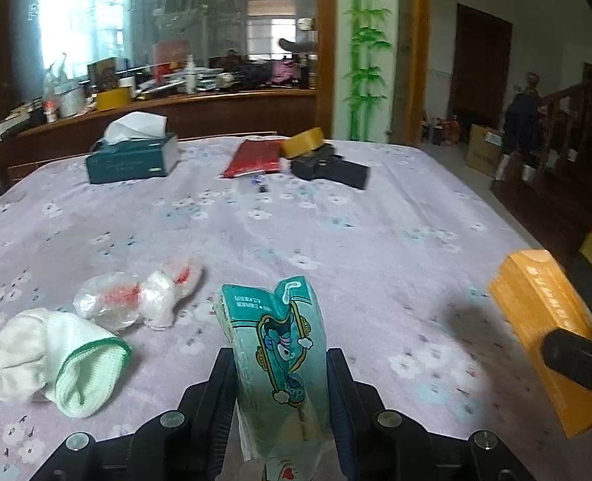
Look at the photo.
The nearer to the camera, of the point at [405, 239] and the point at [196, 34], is the point at [405, 239].
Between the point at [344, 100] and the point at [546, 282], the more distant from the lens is the point at [344, 100].
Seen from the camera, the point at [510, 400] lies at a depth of 15.7 centimeters.
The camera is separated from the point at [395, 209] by 38.2 centimeters.
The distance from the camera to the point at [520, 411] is 14.8 centimeters.
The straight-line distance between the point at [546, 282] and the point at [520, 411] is 8.6 centimeters.
